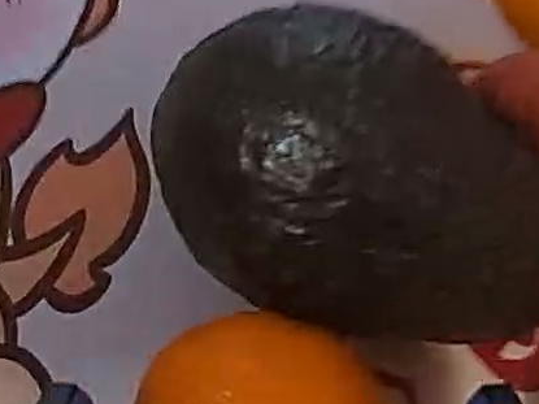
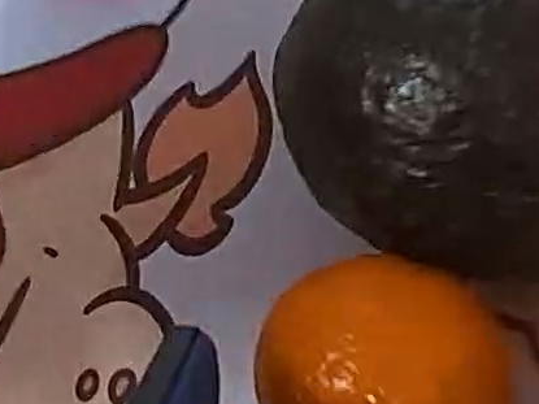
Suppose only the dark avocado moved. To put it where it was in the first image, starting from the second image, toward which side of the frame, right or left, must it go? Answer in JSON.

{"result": "left"}

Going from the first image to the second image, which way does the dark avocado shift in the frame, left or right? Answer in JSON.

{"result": "right"}

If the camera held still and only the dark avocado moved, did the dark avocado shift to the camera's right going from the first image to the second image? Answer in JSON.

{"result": "yes"}

